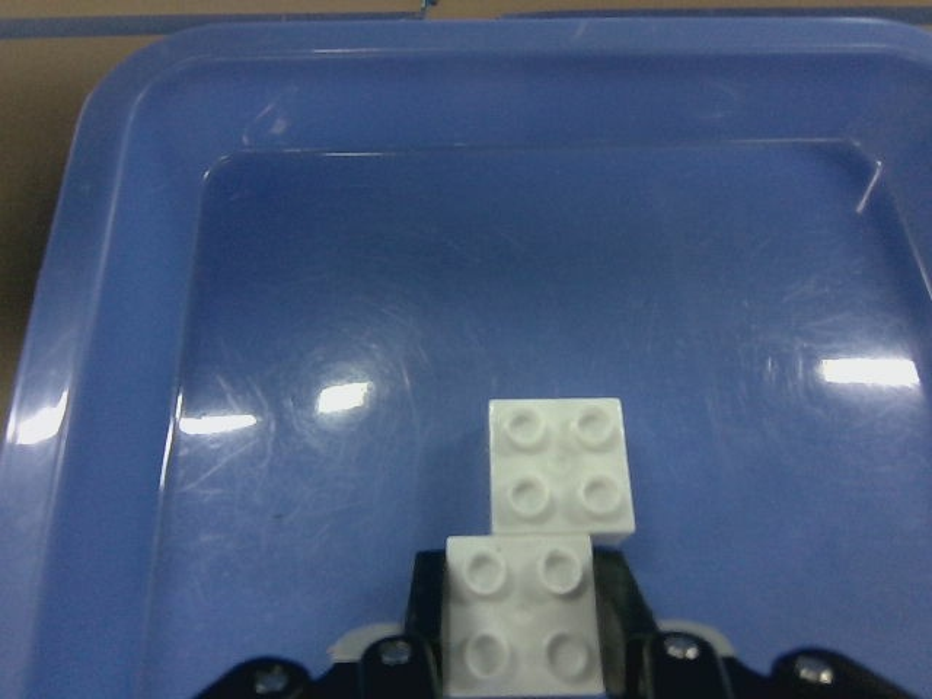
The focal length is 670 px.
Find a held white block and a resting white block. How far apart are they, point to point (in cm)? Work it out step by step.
Held white block: pixel (523, 619), depth ≈ 14.2 cm
Resting white block: pixel (564, 463), depth ≈ 15.7 cm
Gap in the image plane ≈ 3.2 cm
Depth gap = 15.7 − 14.2 = 1.5 cm
Total distance = √(gap in the image plane² + depth gap²) = √(3.2² + 1.5²) = 3.5 cm
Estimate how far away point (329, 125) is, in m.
0.212
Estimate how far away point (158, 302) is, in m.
0.185
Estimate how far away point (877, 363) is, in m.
0.192
